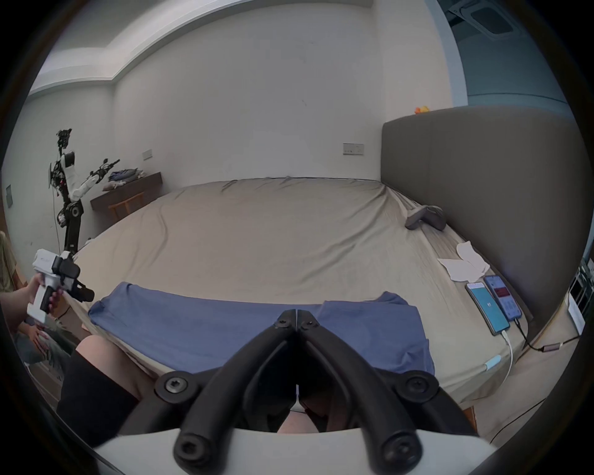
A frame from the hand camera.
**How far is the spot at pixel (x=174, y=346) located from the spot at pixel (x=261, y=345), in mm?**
That's roughly 270 mm.

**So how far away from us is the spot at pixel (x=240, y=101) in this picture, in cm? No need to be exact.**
The camera is 115 cm from the spot at pixel (x=240, y=101).

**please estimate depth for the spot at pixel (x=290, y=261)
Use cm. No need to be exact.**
The spot at pixel (x=290, y=261) sits about 44 cm away.

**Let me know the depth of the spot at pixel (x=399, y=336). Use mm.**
The spot at pixel (x=399, y=336) sits about 205 mm away.

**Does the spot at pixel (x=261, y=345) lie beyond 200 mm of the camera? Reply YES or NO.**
NO.

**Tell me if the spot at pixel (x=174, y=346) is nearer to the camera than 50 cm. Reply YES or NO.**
YES.

